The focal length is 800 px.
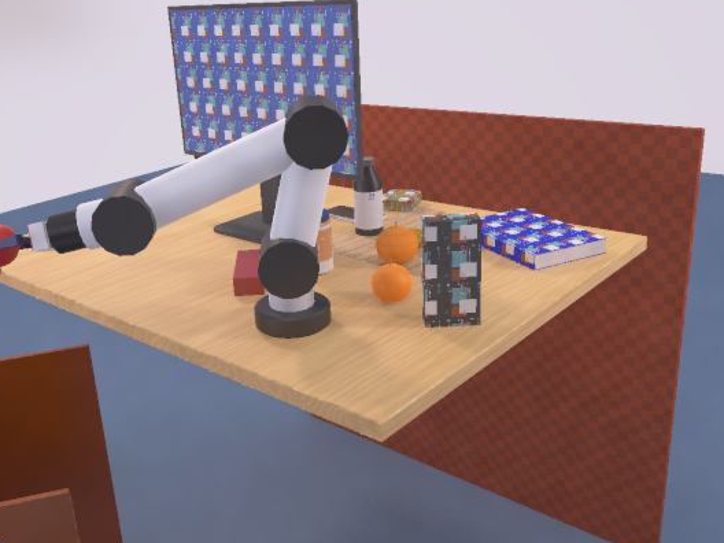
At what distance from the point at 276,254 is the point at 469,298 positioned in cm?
30.4

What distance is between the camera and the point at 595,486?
2.162 metres

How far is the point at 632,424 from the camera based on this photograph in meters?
2.038

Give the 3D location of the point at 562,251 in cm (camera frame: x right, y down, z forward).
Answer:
(36.3, -3.7, 148.7)

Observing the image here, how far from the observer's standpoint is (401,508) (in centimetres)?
233.2

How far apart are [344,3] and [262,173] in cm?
45.4

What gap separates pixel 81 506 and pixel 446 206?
116.3 cm

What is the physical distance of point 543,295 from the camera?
136.0 centimetres

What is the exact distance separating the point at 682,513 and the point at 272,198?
146.8 centimetres

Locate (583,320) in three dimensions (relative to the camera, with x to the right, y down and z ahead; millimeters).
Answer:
(546, 120, 2033)

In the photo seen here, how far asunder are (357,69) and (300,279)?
472mm

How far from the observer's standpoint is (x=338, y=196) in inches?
78.50

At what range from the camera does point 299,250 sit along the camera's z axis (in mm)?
1192

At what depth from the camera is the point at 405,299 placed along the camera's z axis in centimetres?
136.4

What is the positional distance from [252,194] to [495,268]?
0.799 metres

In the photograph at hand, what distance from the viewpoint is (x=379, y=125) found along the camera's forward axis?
2.241m

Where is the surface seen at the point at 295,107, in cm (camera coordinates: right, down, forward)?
(-9.7, -24.0, 115.7)

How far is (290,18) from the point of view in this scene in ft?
5.034
